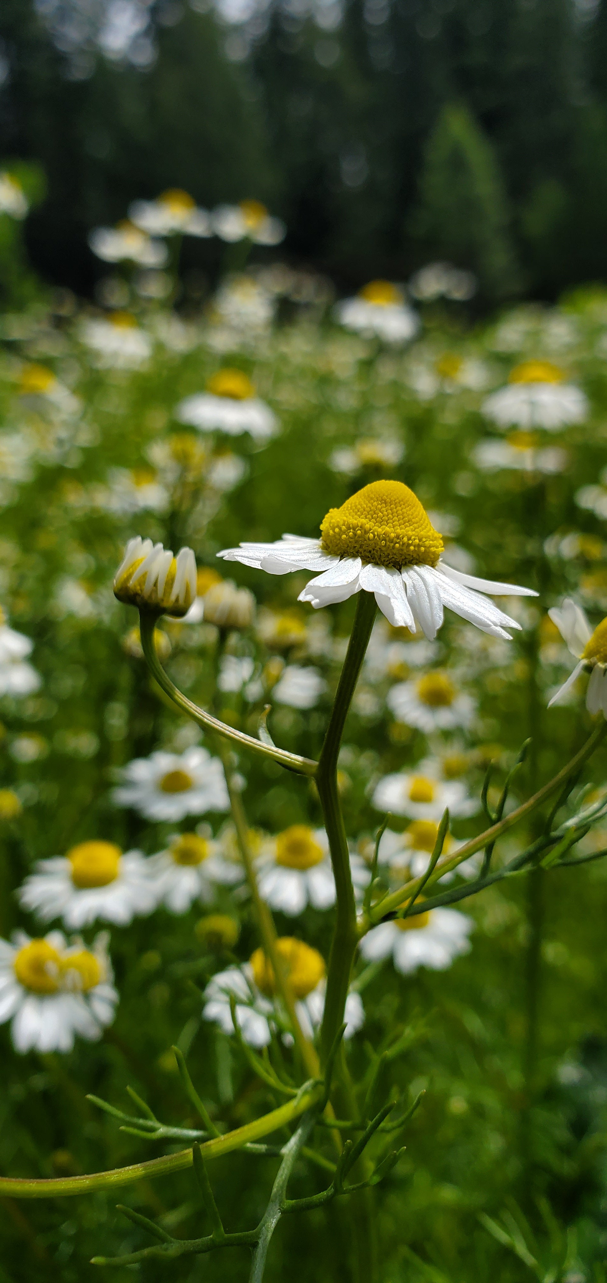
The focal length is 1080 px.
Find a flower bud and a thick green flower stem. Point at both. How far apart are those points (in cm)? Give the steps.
Flower bud: pixel (157, 578), depth ≈ 8.3 cm
Thick green flower stem: pixel (339, 831), depth ≈ 8.2 cm
Offset in the image plane ≈ 2.4 cm
Depth offset = 8.3 − 8.2 = 0.1 cm
Total distance = √(offset in the image plane² + depth offset²) = √(2.4² + 0.1²) = 2.4 cm
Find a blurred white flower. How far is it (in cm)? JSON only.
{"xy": [89, 886], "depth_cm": 15.1}
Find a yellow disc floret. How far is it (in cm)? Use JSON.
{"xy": [383, 528], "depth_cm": 8.1}
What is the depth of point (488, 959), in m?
0.205
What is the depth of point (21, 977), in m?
0.134
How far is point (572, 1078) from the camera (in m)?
0.175
